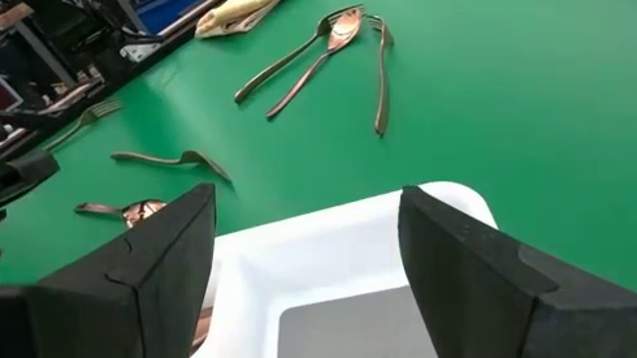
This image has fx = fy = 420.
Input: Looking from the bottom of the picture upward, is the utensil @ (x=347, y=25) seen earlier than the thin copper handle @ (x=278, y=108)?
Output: no
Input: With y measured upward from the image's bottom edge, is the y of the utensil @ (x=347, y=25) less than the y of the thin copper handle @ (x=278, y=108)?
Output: no
